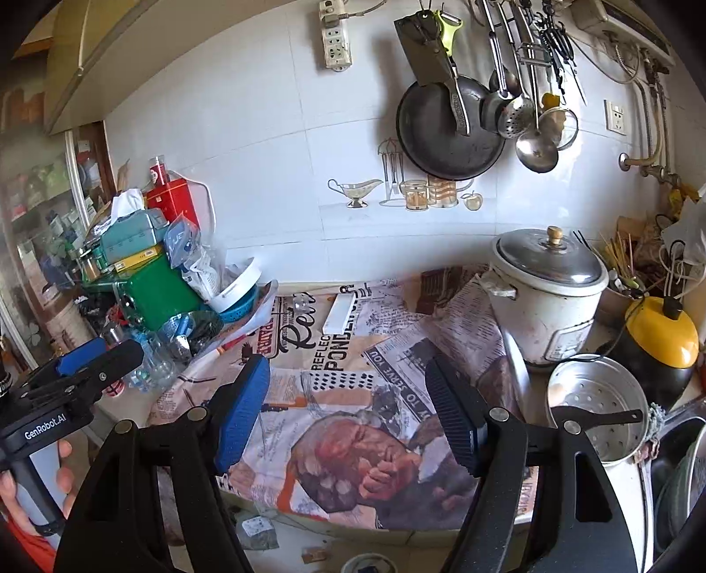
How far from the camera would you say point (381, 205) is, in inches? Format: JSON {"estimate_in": 24.2}
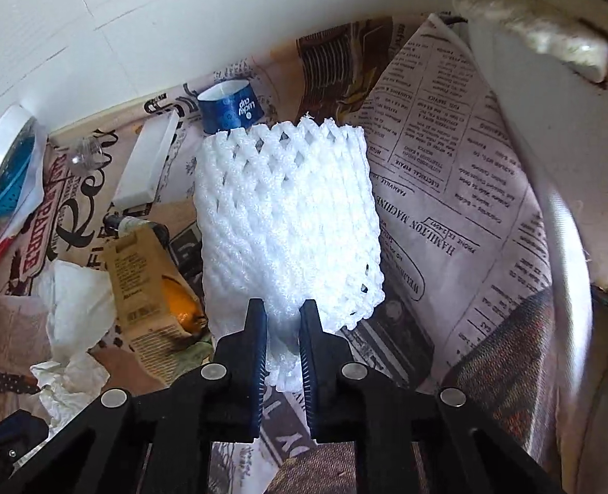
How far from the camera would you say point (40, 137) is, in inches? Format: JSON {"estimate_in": 12.8}
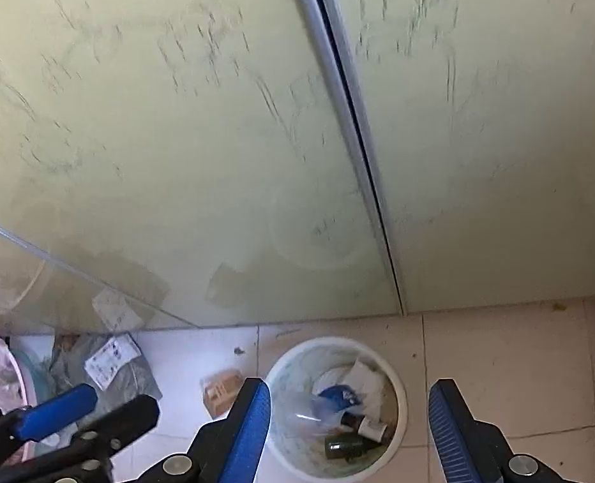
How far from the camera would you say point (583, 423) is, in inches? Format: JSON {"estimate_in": 16.5}
